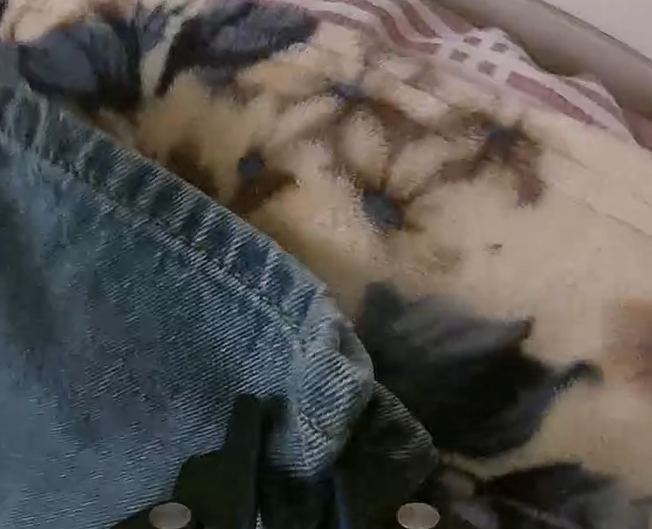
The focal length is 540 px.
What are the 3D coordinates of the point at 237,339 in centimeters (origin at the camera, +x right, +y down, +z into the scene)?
(-1.9, 1.6, 11.3)

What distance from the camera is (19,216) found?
131 mm

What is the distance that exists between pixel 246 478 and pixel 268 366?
29 mm

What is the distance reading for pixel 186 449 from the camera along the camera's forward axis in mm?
109

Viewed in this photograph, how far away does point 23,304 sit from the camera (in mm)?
126

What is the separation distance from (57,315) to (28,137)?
5.1 cm

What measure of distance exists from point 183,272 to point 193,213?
14 millimetres

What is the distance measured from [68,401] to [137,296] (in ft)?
0.109

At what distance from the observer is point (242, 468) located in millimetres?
85

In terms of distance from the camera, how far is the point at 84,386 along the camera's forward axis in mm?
119

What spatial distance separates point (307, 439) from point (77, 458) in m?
0.064

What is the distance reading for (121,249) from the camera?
122 mm

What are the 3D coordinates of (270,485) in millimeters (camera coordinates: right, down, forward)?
(-10, 42, 94)

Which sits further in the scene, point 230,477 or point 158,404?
point 158,404

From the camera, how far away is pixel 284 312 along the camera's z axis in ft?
0.358

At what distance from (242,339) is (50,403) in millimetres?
56

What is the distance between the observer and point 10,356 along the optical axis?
0.124 m

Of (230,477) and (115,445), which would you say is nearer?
(230,477)

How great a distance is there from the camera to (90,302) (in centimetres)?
12.2

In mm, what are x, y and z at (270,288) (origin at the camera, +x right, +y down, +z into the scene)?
(-12, 5, 111)
